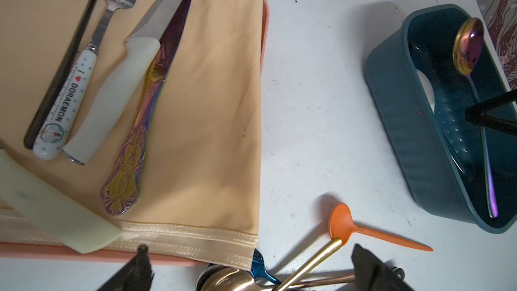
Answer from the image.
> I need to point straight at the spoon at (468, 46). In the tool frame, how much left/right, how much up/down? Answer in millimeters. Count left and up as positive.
-242, 66
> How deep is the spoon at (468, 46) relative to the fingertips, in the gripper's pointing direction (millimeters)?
194
